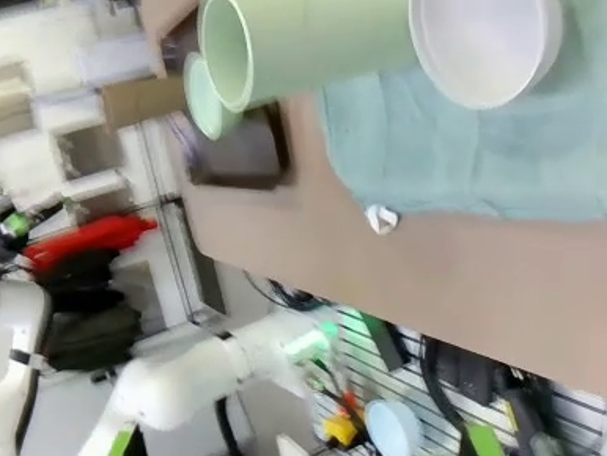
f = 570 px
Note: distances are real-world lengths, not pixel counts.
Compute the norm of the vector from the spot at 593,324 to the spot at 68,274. 391.8 cm
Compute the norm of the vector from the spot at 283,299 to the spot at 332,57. 78.7 cm
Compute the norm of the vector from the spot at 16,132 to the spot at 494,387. 388.6 cm
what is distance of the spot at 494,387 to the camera 70.4 cm
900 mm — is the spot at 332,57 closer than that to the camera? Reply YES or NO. YES
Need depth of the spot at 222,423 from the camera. 423.3 cm
